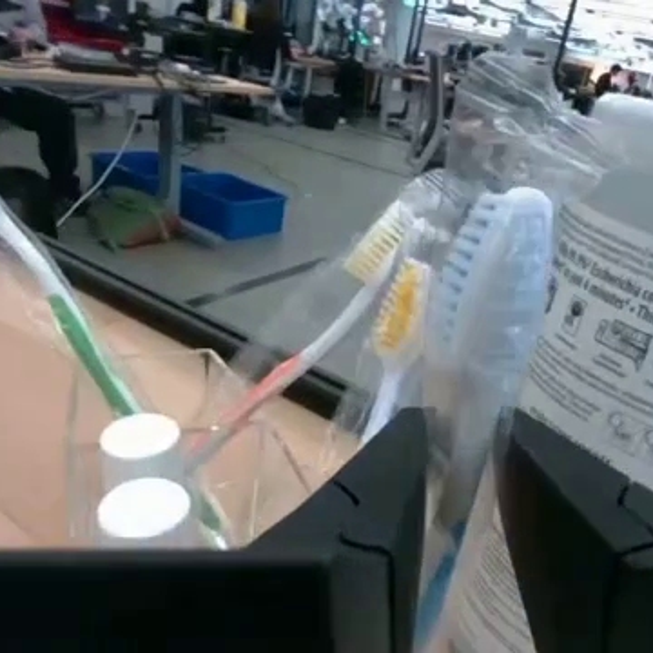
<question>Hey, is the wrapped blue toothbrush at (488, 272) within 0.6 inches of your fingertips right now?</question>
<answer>no</answer>
